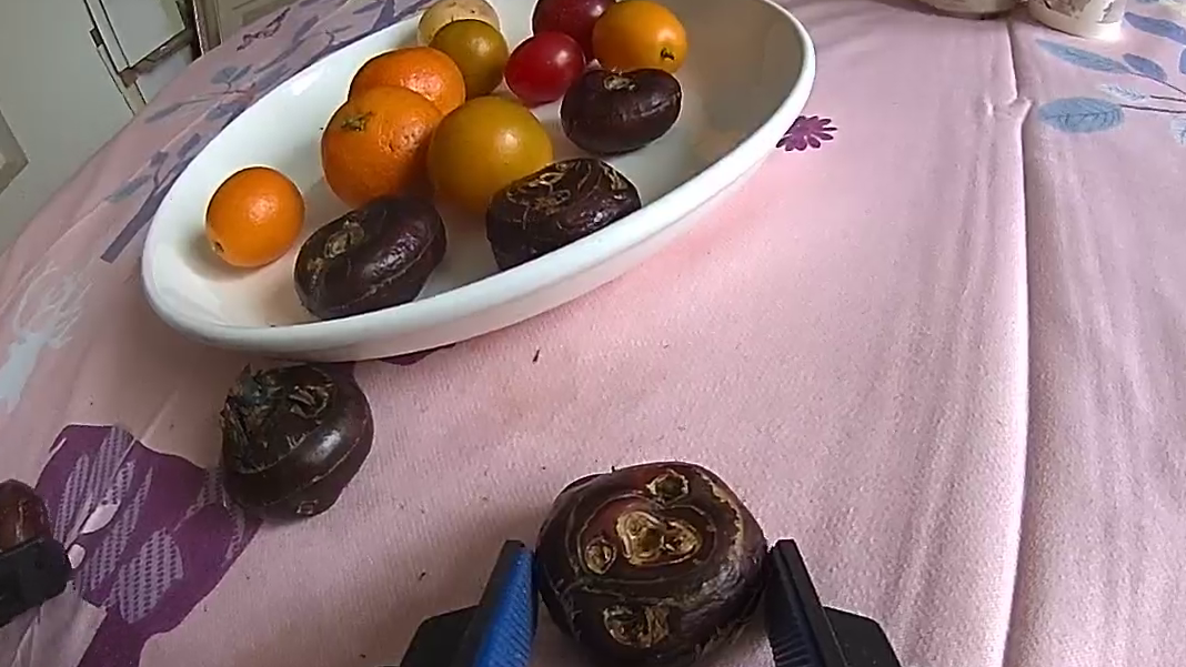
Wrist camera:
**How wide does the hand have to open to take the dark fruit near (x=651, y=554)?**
Around 0.039 metres.

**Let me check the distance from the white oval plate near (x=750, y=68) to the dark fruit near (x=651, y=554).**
Around 0.190 metres.

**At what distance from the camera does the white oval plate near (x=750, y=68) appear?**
Around 0.230 metres.

